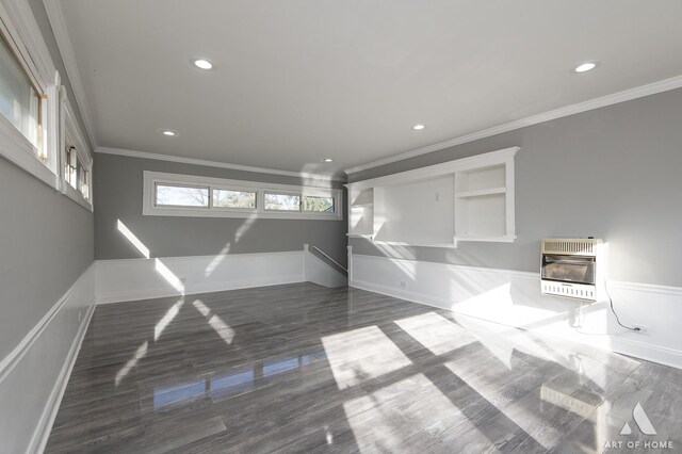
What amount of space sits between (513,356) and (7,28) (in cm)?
423

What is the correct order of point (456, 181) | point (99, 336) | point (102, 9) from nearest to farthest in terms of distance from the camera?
point (102, 9)
point (99, 336)
point (456, 181)

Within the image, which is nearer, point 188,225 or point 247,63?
point 247,63

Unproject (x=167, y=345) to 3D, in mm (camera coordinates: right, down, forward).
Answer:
(-1829, 1255, 3383)

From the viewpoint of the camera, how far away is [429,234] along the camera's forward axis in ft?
17.8

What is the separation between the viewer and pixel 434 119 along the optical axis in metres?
3.96

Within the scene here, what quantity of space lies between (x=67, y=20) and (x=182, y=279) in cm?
461

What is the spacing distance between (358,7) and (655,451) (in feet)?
10.3

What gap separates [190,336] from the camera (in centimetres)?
368

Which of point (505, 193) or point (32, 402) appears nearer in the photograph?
point (32, 402)

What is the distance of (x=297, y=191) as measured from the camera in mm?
7375

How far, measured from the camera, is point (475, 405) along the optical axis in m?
2.26

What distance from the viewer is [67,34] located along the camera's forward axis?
2.27 metres

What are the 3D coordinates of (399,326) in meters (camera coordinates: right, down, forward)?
(0.74, 1.27, 4.07)

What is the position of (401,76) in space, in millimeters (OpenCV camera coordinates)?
(539, -1351, 2869)

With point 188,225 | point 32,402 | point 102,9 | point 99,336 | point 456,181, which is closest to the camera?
point 32,402

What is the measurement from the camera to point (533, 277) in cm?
388

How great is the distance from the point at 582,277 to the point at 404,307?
241cm

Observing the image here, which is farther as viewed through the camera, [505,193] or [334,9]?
[505,193]

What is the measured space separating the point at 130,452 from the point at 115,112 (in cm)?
354

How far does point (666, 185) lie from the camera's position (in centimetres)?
297

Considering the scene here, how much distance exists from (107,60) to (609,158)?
4.78 meters

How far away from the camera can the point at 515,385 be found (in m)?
2.54
